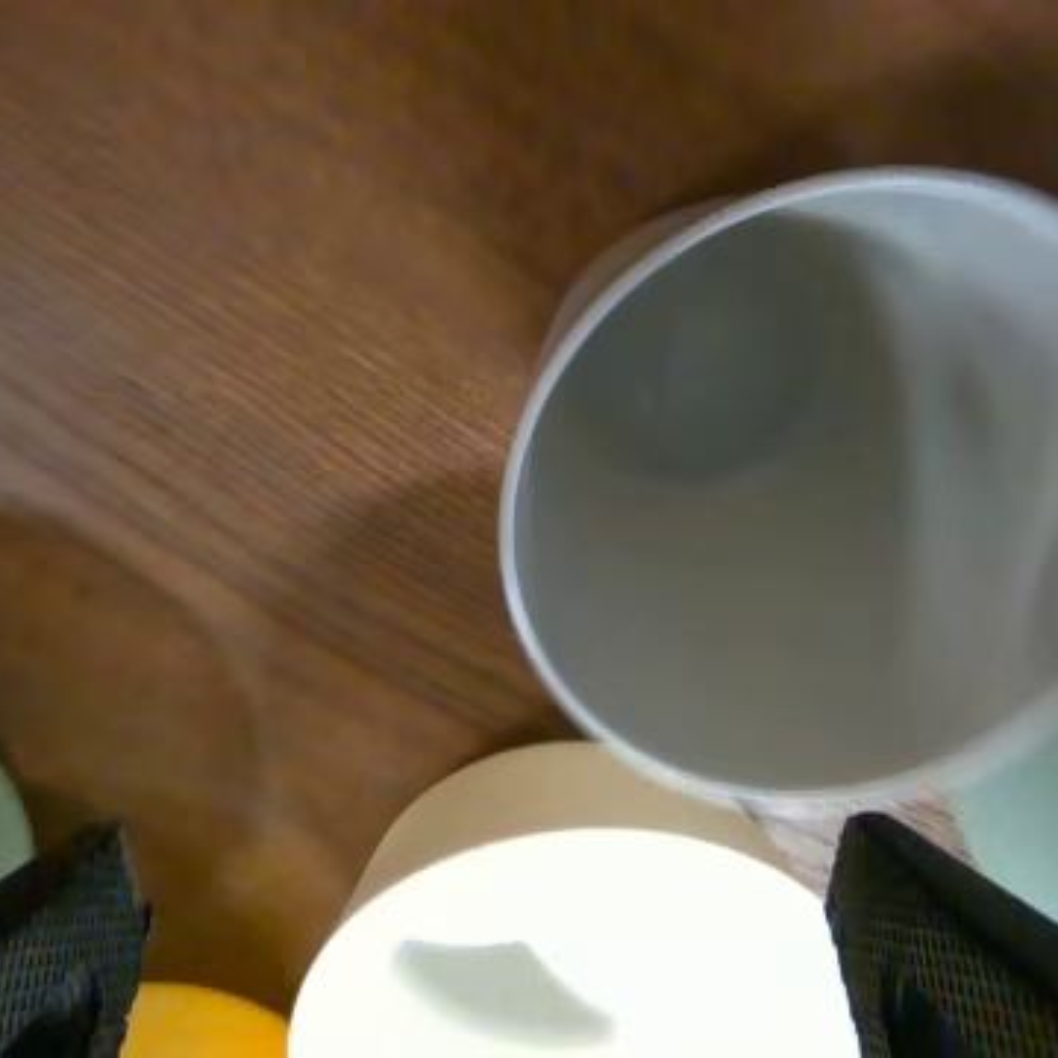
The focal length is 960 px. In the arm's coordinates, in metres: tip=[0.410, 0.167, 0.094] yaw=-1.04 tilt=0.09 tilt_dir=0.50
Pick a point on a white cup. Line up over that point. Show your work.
White cup: at (856, 501)
Where the gripper would land: (491, 504)
Offset right in the picture ≈ 0.062 m
Offset up in the picture ≈ 0.012 m
Picture right, in the arm's axes = (cos(yaw), sin(yaw)) = (cos(-1.04), sin(-1.04)) = (0.506, -0.862)
Picture up, in the arm's axes = (-sin(yaw), cos(yaw)) = (0.862, 0.506)
Move = offset right * picture right + offset up * picture up = 0.062 * (0.506, -0.862) + 0.012 * (0.862, 0.506) = (0.042, -0.047) m
Goal = tip + move = (0.410, 0.167) + (0.042, -0.047) = (0.452, 0.120) m
Distance to move = sqrt(0.042^2 + (-0.047)^2) = 0.063 m
Lined up already (within 0.02 m)? 0.063 >= 0.02, so no
